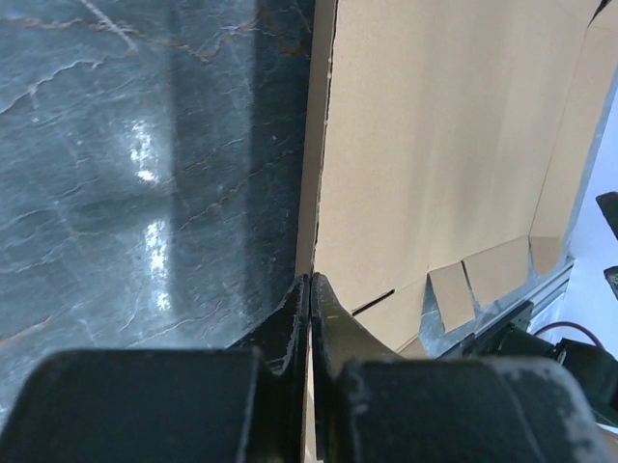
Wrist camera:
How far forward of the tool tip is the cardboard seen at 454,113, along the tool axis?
179 millimeters
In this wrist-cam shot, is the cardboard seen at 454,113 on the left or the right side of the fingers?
Right
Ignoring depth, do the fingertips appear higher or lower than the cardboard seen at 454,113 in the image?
Lower
